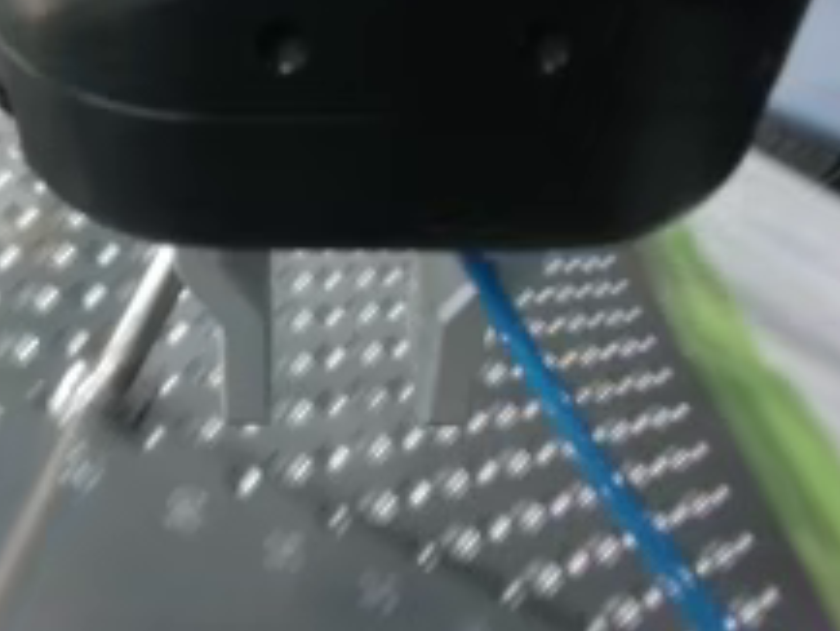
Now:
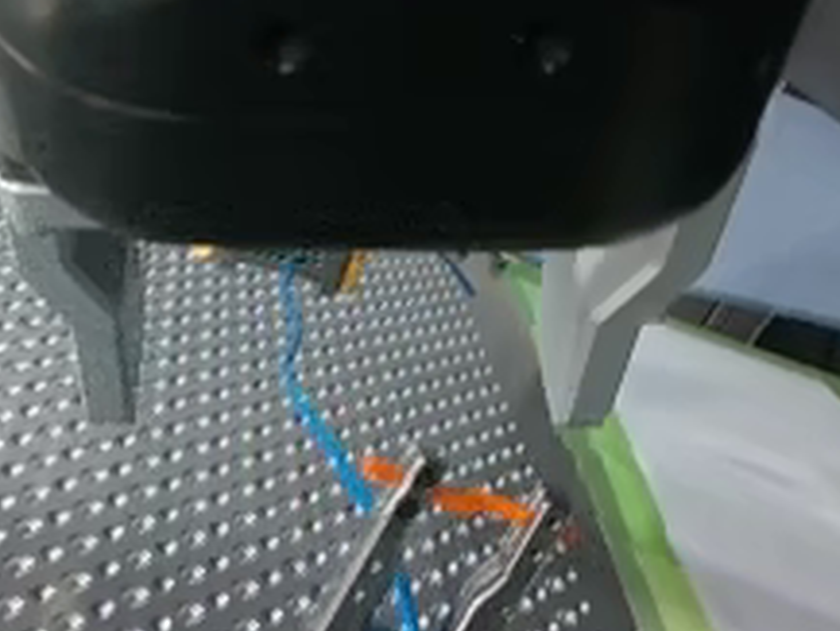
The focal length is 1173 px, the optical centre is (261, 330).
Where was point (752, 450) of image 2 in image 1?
[790, 230]
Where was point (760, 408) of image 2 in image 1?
[800, 205]
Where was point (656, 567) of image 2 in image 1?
[685, 260]
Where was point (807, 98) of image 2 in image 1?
out of view
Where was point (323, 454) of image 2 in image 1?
hidden
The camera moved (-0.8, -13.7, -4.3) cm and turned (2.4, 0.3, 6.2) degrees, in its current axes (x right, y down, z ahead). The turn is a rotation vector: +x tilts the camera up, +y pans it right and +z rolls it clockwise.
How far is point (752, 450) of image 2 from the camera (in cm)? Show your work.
Same point in image 1: (790, 230)
Lens distortion: small
With the camera's turn undone = (790, 230) rotated by (-2.4, -0.3, -6.2) degrees = (770, 224)
Parallax in y = 224 - 450 = -226 px
Pixels from centre = 224 - 330 = -106 px
Depth = (focal length × move down - pixels from centre × move ahead) / parallax = (1173 × (-13.7) - (-106) × (-4.3)) / (-226) = (-16070.1 - 455.8) / (-226) = -16525.9 / (-226) = 73.1 cm
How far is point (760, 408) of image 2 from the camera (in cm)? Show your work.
Same point in image 1: (800, 205)
Lens distortion: small
With the camera's turn undone = (800, 205) rotated by (-2.4, -0.3, -6.2) degrees = (776, 198)
Parallax in y = 198 - 408 = -210 px
Pixels from centre = 198 - 330 = -132 px
Depth = (focal length × move down - pixels from centre × move ahead) / parallax = (1173 × (-13.7) - (-132) × (-4.3)) / (-210) = (-16070.1 - 567.6) / (-210) = -16637.7 / (-210) = 79.2 cm
